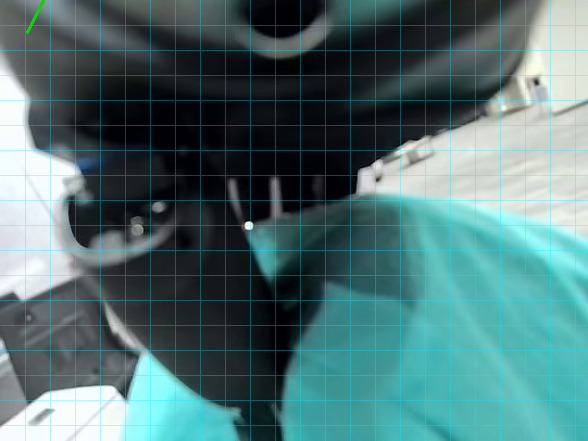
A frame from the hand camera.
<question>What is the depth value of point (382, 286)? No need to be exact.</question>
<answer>8 cm</answer>
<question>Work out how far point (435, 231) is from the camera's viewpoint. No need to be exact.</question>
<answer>9 cm</answer>
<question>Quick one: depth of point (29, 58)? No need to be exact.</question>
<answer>4 cm</answer>
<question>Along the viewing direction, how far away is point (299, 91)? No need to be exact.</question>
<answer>5 cm</answer>
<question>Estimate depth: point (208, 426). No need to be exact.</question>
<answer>8 cm</answer>
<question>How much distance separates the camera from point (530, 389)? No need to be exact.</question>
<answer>7 cm</answer>
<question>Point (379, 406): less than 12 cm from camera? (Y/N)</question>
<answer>Y</answer>
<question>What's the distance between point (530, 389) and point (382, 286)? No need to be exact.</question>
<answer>4 cm</answer>
